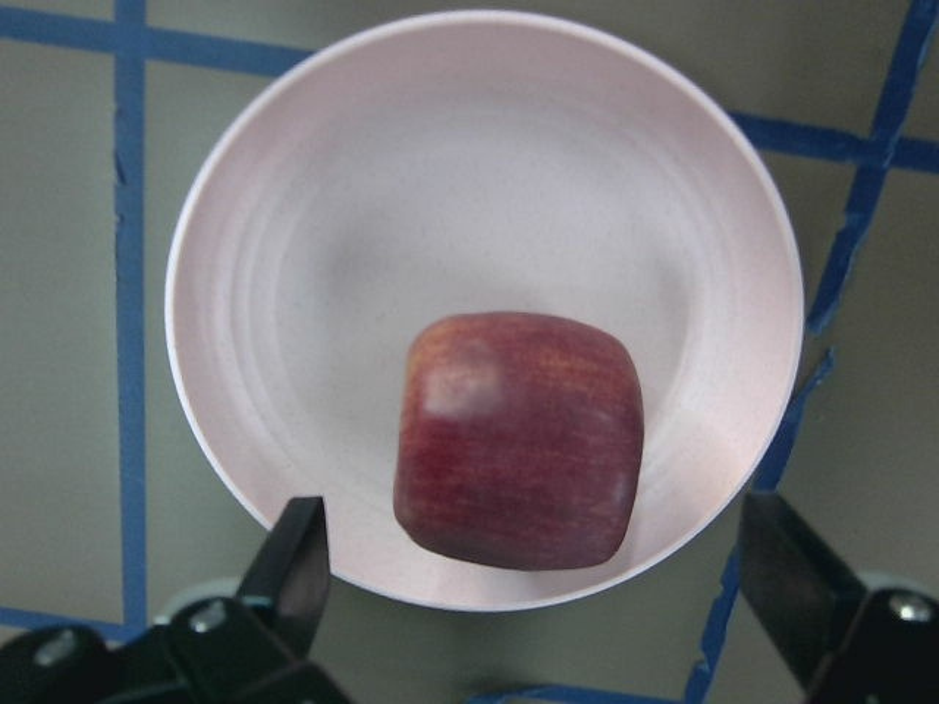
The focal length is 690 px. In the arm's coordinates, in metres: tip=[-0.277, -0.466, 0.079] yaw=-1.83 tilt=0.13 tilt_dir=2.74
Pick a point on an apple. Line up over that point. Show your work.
Apple: pixel (520, 443)
Spot straight below the gripper: (529, 492)
Offset right in the picture ≈ -0.003 m
Offset up in the picture ≈ 0.011 m
Picture right, in the arm's axes = (cos(yaw), sin(yaw)) = (cos(-1.83), sin(-1.83)) = (-0.256, -0.967)
Picture up, in the arm's axes = (-sin(yaw), cos(yaw)) = (0.967, -0.256)
Move = offset right × picture right + offset up × picture up = -0.003 × (-0.256, -0.967) + 0.011 × (0.967, -0.256) = (0.011, 0.000) m
Target = tip + move = (-0.277, -0.466) + (0.011, 0.000) = (-0.266, -0.466) m
Length of the move = √(0.011² + 0.000²) = 0.011 m
Lined up before moving (within 0.02 m)? 0.011 < 0.02, so yes
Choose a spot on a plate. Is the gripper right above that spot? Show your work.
Plate: pixel (471, 160)
Spot straight below the gripper: (529, 492)
Offset right in the picture ≈ -0.017 m
Offset up in the picture ≈ 0.074 m
Picture right, in the arm's axes = (cos(yaw), sin(yaw)) = (cos(-1.83), sin(-1.83)) = (-0.256, -0.967)
Picture up, in the arm's axes = (-sin(yaw), cos(yaw)) = (0.967, -0.256)
Move = offset right × picture right + offset up × picture up = -0.017 × (-0.256, -0.967) + 0.074 × (0.967, -0.256) = (0.076, -0.003) m
Target = tip + move = (-0.277, -0.466) + (0.076, -0.003) = (-0.201, -0.469) m
Length of the move = √(0.076² + (-0.003)²) = 0.076 m
Lined up (within 0.02 m)? 0.076 ≥ 0.02, so no
